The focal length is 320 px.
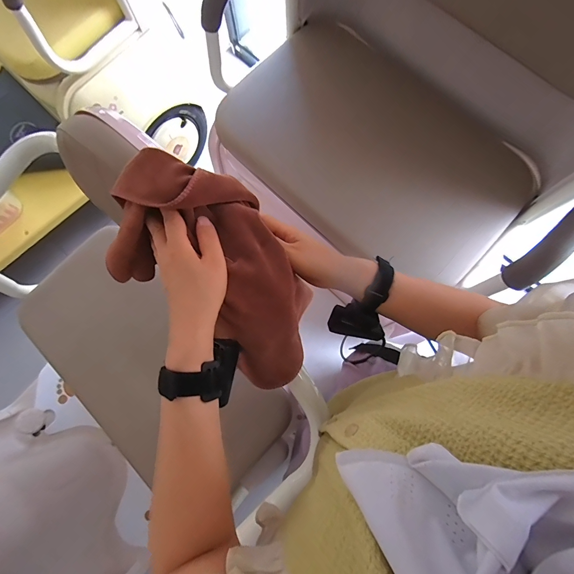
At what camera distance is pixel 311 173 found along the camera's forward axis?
103.5cm

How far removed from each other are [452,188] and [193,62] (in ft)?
3.606

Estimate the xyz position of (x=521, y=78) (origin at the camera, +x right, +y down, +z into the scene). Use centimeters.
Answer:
(48.6, -43.2, 65.6)

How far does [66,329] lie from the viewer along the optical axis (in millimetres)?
716

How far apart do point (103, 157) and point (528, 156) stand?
0.973 m

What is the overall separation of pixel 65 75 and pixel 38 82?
9.4 centimetres

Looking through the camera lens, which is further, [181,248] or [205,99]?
[205,99]

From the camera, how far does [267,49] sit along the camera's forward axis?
1.661 metres

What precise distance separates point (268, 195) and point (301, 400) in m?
0.678

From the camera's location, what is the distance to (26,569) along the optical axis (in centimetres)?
75.1

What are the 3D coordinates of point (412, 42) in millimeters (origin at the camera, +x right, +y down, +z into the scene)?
(309, -600, 778)

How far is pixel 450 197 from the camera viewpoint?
0.896m

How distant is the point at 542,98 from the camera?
2.214 feet

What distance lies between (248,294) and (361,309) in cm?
14.7

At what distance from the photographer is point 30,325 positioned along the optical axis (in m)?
0.680

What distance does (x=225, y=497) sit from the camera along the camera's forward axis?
280 mm

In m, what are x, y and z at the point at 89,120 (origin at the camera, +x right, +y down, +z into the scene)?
(-0.233, -0.197, 0.375)

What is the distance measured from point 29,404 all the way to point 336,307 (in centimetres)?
131.2

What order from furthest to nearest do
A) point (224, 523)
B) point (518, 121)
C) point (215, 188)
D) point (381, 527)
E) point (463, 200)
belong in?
point (463, 200), point (518, 121), point (215, 188), point (224, 523), point (381, 527)

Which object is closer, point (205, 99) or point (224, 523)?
point (224, 523)

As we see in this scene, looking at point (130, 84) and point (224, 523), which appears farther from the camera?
point (130, 84)

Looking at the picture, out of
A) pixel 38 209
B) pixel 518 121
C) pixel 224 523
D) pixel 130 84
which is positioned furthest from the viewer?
pixel 38 209

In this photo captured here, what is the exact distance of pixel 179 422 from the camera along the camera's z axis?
0.268 meters
